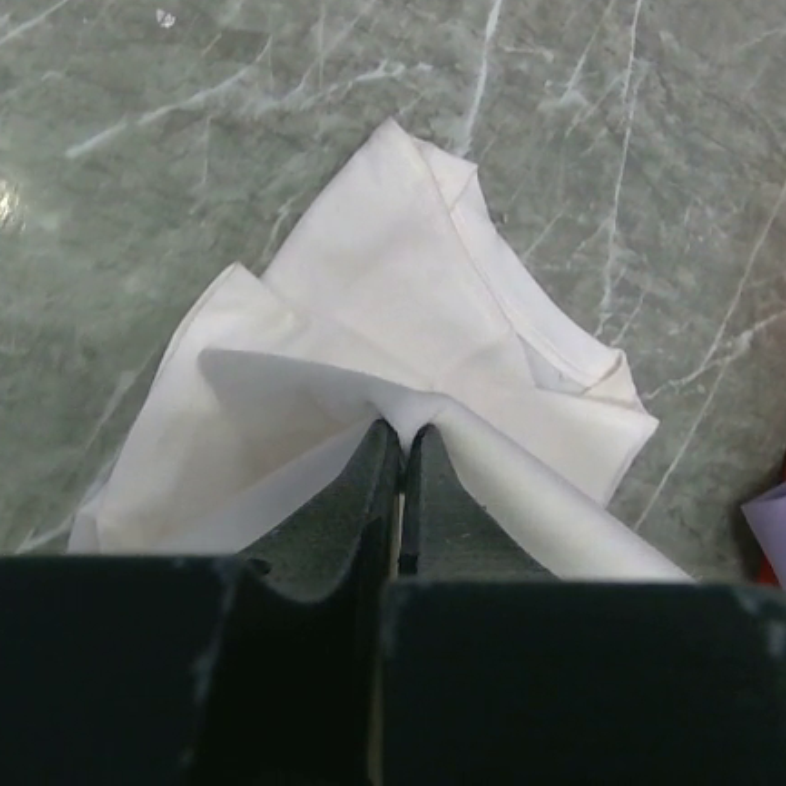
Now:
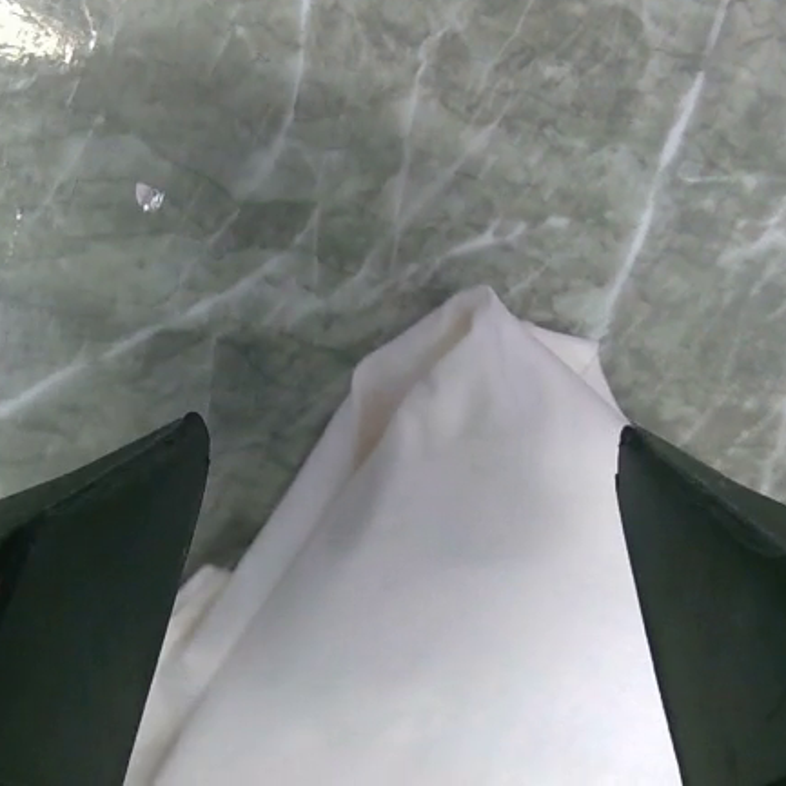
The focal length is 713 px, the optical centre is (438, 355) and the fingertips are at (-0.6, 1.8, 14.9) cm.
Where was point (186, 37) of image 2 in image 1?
out of view
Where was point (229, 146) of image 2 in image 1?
out of view
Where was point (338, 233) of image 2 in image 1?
[284, 57]
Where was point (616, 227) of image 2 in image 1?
[463, 75]
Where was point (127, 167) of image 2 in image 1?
out of view
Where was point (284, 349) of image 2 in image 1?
[254, 132]
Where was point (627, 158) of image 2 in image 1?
[463, 29]
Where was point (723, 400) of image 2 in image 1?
[561, 213]
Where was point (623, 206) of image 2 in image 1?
[466, 61]
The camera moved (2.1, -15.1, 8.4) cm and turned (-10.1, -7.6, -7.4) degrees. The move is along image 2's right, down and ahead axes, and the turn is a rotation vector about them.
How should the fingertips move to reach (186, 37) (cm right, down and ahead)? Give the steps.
In image 1: out of view, so can't triangulate
Depth by eye ≈ 16.7 cm
Right of the camera = (x − centre x) × depth ÷ focal length = (186 − 438) × 16.7 ÷ 713 = -5.9 cm
Down from the camera = (y − centre y) × depth ÷ focal length = (37 − 355) × 16.7 ÷ 713 = -7.4 cm
Offset = (right, down, depth) − fingertips = (-5.9, -7.4, 16.7) − (-0.6, 1.8, 14.9) = (-5.3, -9.2, 1.8) cm
Between the fingers? no
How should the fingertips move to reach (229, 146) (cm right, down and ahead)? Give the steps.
In image 1: out of view, so can't triangulate
Depth by eye ≈ 17.9 cm
Right of the camera = (x − centre x) × depth ÷ focal length = (229 − 438) × 17.9 ÷ 713 = -5.2 cm
Down from the camera = (y − centre y) × depth ÷ focal length = (146 − 355) × 17.9 ÷ 713 = -5.2 cm
Offset = (right, down, depth) − fingertips = (-5.2, -5.2, 17.9) − (-0.6, 1.8, 14.9) = (-4.6, -7.0, 3.0) cm
Between the fingers? no
